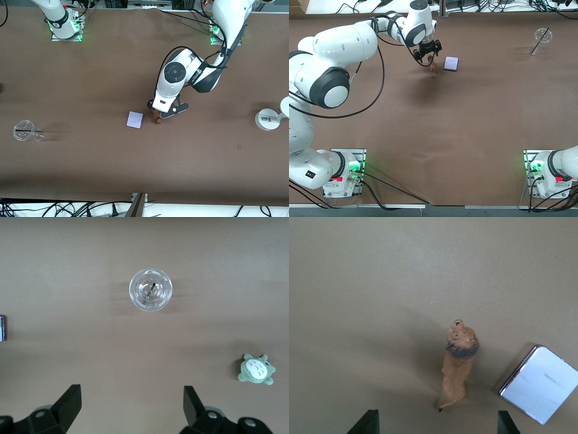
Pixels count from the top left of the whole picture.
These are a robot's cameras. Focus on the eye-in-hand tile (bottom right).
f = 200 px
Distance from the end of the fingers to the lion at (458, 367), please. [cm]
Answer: 8.0
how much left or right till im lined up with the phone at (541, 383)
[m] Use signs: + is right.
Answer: 0.135
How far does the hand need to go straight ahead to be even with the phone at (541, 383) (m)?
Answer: 0.116
